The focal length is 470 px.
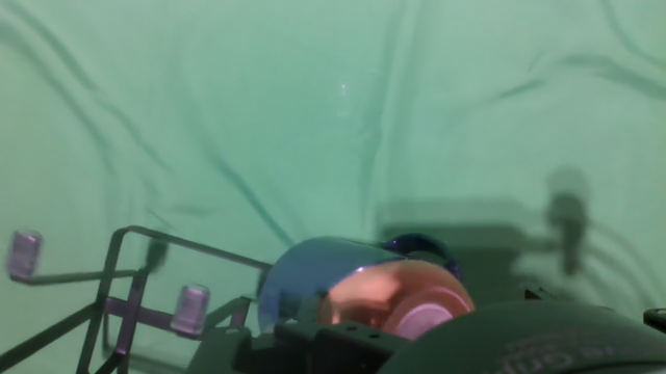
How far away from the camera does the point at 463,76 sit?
0.33m

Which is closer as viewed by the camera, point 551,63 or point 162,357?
point 551,63

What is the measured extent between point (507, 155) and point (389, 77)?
10.0 centimetres

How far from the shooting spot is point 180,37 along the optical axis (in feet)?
1.11

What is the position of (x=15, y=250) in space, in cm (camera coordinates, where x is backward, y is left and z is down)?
(-20.4, 14.0, 2.7)

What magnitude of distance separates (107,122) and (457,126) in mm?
252

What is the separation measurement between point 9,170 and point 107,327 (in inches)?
5.40

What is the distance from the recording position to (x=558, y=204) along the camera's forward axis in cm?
33.4

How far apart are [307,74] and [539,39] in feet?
0.53

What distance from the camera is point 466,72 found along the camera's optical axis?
1.084 ft

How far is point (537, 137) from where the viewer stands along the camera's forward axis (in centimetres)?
33.2

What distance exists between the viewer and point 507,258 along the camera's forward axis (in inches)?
13.31

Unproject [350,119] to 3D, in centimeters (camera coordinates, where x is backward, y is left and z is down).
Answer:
(-33.6, -0.8, -4.9)

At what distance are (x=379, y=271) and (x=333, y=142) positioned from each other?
0.462 feet

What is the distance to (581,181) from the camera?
1.091 feet

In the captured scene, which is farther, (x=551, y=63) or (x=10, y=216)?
(x=10, y=216)

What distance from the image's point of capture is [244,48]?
1.106ft

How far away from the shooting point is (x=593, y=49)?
1.067 ft

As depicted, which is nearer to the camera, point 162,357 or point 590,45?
point 590,45

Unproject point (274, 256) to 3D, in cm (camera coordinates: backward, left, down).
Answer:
(-34.5, 4.8, 4.9)

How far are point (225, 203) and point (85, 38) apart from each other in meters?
0.15
